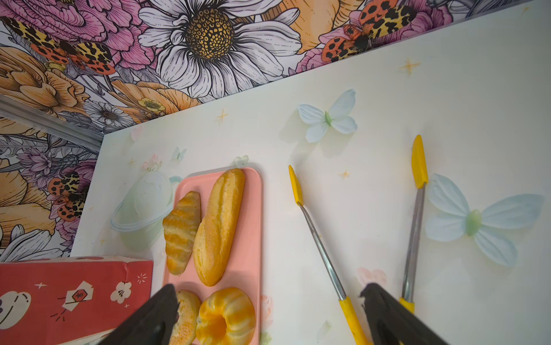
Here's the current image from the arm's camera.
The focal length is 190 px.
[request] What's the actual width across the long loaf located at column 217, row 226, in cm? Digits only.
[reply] 6.4
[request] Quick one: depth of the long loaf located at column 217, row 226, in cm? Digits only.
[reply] 33.4
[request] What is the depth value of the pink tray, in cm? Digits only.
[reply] 33.8
